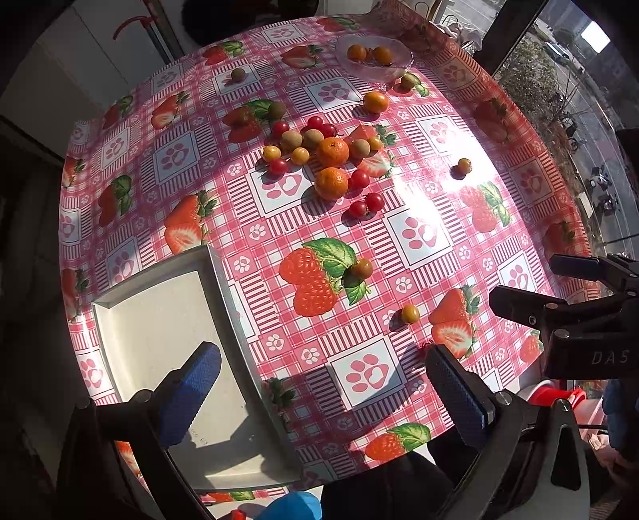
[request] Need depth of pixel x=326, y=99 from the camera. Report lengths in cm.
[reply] Close to 30.2 cm.
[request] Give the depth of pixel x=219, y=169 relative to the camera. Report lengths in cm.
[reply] About 28.5 cm.
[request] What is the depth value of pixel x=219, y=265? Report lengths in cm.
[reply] About 25.4 cm.
